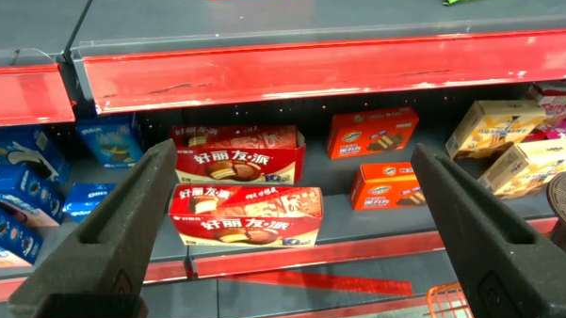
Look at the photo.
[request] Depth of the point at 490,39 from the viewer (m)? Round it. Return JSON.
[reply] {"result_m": 0.26}
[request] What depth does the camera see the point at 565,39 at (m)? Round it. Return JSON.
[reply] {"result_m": 0.27}
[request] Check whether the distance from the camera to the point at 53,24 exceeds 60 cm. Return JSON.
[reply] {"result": false}
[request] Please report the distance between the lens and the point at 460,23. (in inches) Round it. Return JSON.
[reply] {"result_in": 10}
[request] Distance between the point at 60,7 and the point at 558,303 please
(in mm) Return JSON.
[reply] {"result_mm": 354}
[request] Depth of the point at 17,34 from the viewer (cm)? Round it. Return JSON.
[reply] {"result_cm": 23}
